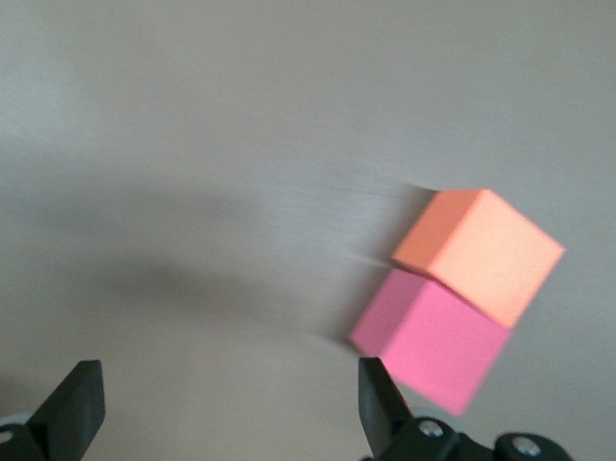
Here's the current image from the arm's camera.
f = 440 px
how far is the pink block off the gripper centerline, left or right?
right 11.6 cm
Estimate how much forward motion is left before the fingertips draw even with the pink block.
about 8.6 cm
